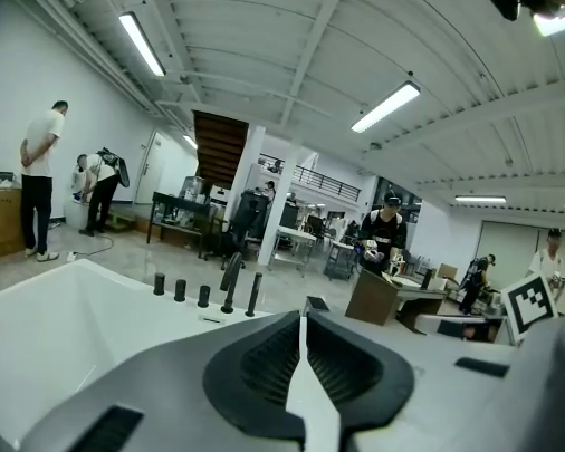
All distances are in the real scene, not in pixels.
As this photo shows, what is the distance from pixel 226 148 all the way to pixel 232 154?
26.3 cm

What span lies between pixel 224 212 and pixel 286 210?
1290mm

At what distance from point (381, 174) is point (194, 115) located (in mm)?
4548

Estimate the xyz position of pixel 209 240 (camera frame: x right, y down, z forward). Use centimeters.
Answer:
(-138.3, 26.9, 308.9)

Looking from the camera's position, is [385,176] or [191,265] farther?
[385,176]

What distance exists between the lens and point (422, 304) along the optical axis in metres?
1.34

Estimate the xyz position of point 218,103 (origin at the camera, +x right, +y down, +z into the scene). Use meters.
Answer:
(-1.314, -2.417, 2.859)

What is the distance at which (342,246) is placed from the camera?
133.04 inches

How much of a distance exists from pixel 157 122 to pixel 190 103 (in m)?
1.77

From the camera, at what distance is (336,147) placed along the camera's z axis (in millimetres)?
3337

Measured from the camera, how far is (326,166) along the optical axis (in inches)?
225.49

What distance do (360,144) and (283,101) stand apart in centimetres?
181.7

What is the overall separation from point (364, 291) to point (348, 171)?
218.20 inches

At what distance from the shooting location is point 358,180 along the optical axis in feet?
19.45

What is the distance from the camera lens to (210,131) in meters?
3.72

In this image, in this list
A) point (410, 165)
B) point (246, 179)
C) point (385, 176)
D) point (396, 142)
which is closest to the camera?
point (396, 142)

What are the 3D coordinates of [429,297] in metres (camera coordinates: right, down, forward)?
(1.275, 0.634, 1.092)

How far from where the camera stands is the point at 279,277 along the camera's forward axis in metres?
2.85

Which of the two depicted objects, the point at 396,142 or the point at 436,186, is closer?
the point at 396,142

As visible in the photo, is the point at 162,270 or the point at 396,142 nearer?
the point at 162,270

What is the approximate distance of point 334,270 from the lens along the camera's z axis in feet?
11.25

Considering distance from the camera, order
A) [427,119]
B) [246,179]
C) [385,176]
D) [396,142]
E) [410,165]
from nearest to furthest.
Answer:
[427,119], [396,142], [410,165], [385,176], [246,179]

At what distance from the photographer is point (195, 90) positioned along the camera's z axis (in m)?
2.40
